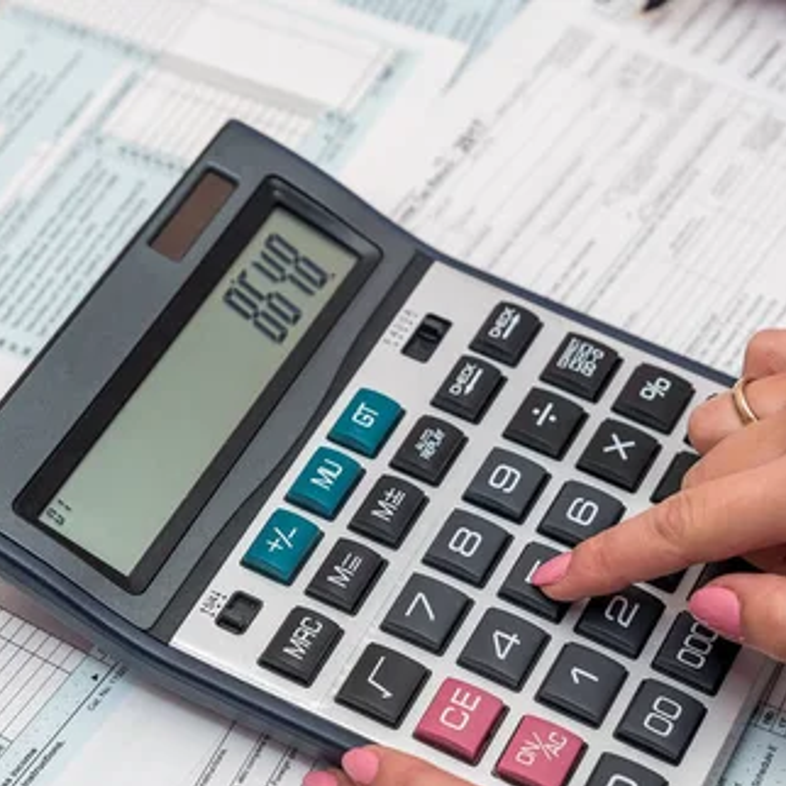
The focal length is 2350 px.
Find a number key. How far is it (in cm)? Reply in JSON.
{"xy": [582, 684], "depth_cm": 58.7}
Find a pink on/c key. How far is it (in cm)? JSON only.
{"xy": [540, 757], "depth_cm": 57.5}
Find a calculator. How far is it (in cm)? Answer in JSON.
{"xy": [360, 504], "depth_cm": 61.5}
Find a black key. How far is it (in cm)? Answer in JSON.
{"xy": [382, 684], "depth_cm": 58.6}
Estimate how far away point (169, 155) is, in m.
0.748
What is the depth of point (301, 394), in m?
0.635
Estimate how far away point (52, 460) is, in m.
0.604
